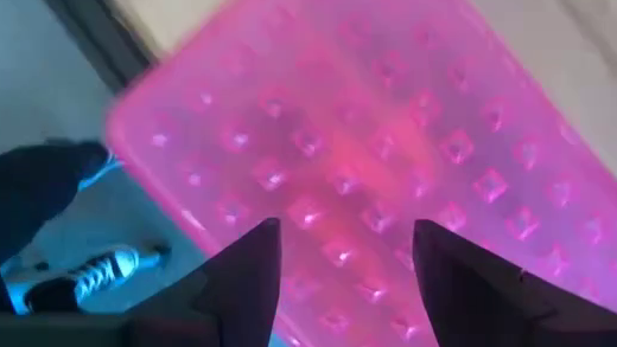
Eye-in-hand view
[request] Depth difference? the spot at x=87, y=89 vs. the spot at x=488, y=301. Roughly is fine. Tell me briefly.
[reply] About 76 cm further away.
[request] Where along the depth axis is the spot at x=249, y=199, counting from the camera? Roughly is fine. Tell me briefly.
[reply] Depth: 12 cm.
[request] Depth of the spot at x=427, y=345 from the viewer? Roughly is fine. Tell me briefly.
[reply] 14 cm, roughly.
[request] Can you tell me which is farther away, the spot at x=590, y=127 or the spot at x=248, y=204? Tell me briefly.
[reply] The spot at x=590, y=127 is farther.
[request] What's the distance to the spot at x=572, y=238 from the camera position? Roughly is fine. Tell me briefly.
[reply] 15 cm.
